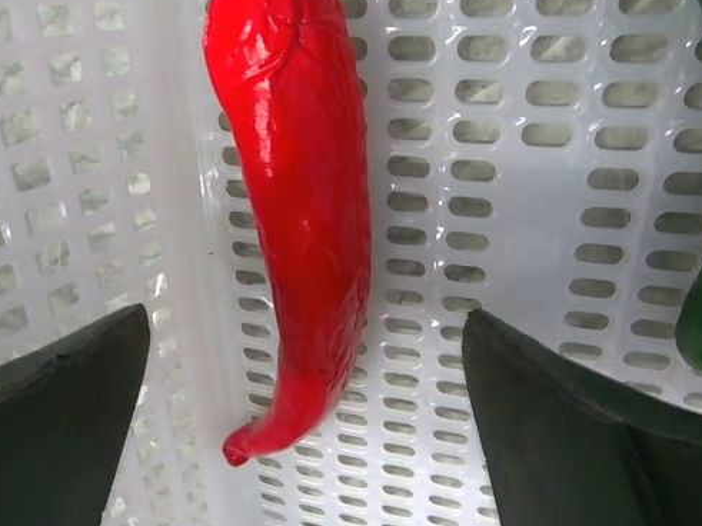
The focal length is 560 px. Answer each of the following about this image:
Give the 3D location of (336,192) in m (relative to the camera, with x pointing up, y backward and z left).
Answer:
(0.015, -0.119, 0.003)

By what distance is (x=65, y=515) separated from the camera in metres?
0.10

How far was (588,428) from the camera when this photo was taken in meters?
0.08

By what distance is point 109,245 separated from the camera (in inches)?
5.59

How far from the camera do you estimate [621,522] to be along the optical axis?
71 millimetres

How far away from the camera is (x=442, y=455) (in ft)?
0.59

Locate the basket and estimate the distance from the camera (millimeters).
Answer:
[25, 126], 115 millimeters

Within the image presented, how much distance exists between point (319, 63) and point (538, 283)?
0.08 m

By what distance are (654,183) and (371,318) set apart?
80mm

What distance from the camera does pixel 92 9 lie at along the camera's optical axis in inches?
4.78

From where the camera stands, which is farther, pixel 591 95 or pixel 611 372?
pixel 611 372

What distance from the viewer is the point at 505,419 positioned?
0.11 meters

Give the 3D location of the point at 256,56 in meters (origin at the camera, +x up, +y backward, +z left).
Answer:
(0.039, -0.104, 0.018)

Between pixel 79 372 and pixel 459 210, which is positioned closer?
pixel 79 372

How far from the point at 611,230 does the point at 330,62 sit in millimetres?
78

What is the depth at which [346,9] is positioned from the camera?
13.0 centimetres

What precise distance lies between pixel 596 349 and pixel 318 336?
0.244 ft

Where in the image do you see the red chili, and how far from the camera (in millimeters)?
(296,169), 114 millimeters

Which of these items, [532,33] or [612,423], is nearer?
[612,423]
